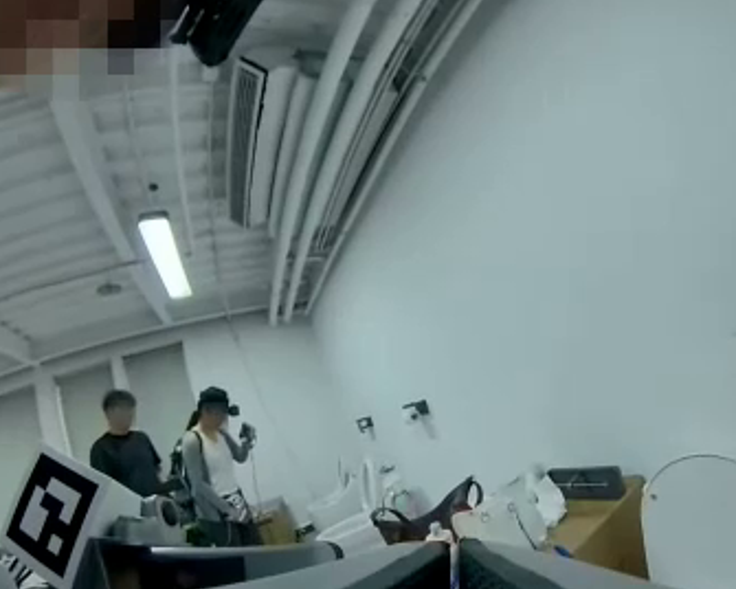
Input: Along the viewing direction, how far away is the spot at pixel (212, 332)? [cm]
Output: Its depth is about 419 centimetres.
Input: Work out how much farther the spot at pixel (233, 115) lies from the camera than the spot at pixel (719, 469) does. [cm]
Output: 139 centimetres more distance.
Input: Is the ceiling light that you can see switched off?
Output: No, it's on.
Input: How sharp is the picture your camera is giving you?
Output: It is somewhat soft and blurry, with little fine detail.
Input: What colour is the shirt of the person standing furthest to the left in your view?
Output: Black
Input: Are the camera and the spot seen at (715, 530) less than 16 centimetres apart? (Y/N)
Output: N
